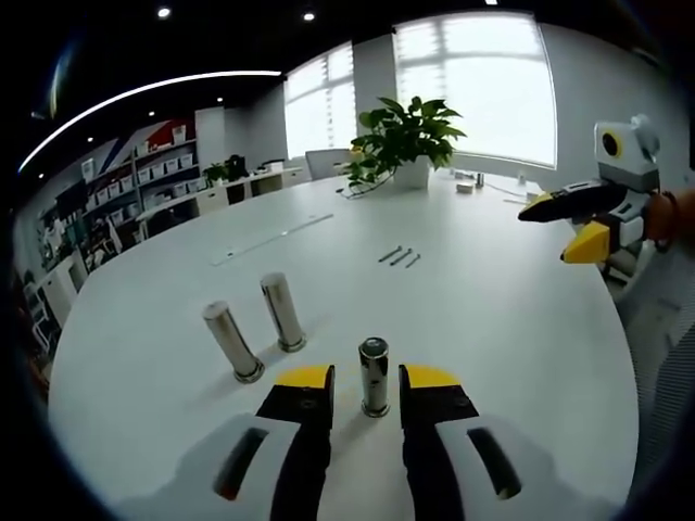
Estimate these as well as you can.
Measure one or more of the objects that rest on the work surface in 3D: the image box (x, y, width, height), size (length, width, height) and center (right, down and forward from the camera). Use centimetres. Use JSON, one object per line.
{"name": "silver metal cylinder", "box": [358, 338, 32, 79], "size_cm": [1.5, 1.2, 6.5], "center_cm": [1.4, 7.0, 11.2]}

